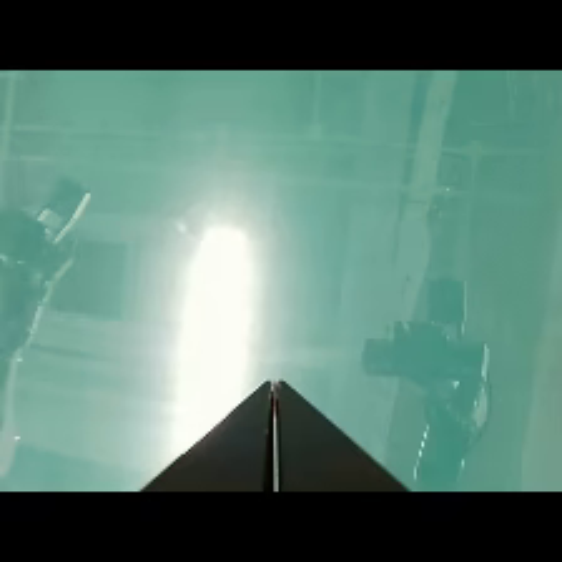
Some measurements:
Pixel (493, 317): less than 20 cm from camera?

no

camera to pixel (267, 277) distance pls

39.3 cm

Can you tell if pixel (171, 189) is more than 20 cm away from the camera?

yes

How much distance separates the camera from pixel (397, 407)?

37.2 cm

